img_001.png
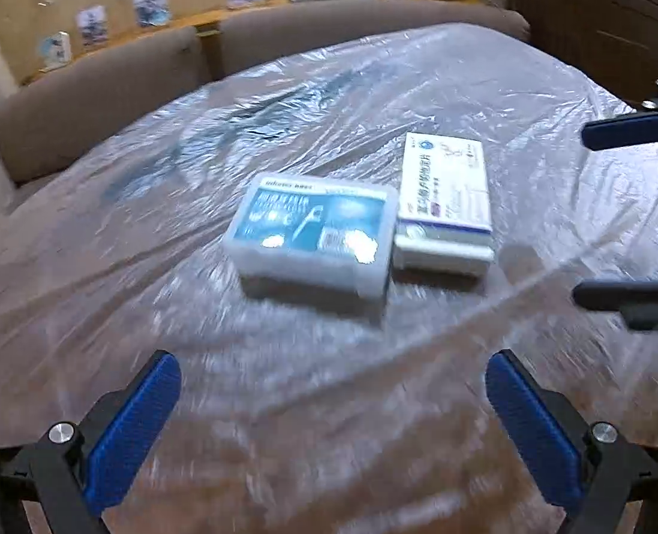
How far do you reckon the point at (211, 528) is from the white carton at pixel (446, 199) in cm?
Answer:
19.5
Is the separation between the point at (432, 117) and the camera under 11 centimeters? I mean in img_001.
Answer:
no
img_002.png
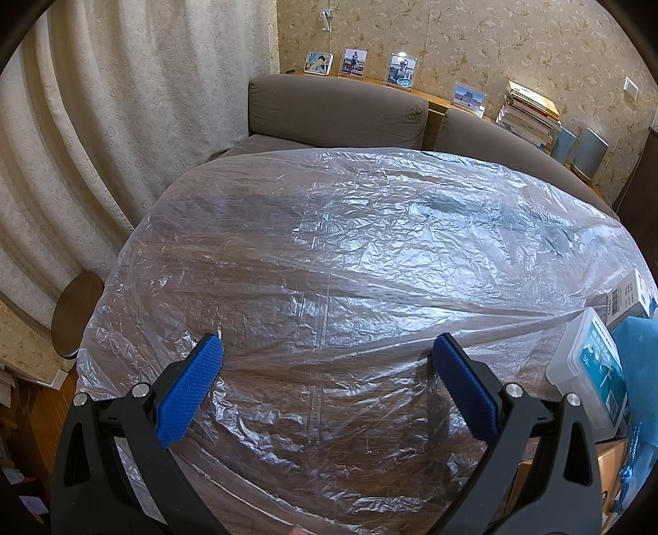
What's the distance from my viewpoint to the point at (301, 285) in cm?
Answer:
12.5
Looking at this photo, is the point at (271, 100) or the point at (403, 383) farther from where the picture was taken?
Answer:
point at (271, 100)
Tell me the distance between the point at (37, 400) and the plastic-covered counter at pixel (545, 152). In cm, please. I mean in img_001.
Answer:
37.0
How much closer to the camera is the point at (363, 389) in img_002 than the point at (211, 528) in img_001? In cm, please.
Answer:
2.3
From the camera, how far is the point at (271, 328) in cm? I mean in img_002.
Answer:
11.2
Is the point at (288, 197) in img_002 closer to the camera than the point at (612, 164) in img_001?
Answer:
yes
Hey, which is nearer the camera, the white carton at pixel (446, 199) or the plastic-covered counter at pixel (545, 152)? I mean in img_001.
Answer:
white carton
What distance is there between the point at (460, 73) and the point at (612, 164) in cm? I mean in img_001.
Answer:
16.2
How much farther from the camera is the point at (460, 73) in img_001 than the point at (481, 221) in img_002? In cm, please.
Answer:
14.0
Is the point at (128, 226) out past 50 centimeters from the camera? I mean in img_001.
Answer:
no
